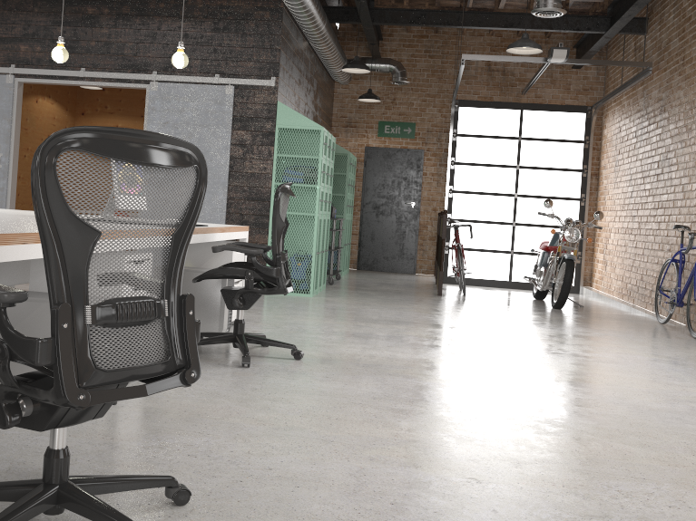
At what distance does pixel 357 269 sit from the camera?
44.8 feet

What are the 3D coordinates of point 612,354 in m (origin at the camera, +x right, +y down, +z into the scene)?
(1.98, 0.70, 6.11)

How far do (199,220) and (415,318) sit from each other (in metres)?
2.75

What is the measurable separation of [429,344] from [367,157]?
793 centimetres

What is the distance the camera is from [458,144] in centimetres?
1343

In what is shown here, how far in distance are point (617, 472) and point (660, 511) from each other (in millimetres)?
401

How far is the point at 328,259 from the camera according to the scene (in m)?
11.7

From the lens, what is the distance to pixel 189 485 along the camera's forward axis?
2627 mm

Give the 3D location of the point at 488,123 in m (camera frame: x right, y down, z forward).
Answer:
(2.34, -2.29, 13.36)

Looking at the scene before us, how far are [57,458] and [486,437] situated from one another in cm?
192

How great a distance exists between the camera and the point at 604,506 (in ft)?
8.95

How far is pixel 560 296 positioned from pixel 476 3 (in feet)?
16.5

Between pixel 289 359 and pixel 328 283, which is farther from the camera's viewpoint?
pixel 328 283

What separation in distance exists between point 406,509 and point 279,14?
6975 millimetres

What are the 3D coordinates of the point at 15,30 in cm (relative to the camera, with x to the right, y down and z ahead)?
(-375, -260, 884)

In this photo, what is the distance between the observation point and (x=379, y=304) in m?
8.41

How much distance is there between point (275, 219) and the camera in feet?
15.3

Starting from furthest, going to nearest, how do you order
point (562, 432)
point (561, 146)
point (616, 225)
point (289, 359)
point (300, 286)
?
point (561, 146) → point (616, 225) → point (300, 286) → point (289, 359) → point (562, 432)

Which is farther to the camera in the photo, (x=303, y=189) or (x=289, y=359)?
(x=303, y=189)

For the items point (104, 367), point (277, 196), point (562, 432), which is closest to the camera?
point (104, 367)

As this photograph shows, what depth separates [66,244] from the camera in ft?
6.22

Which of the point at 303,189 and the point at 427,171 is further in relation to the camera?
the point at 427,171

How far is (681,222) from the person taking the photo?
8836 millimetres
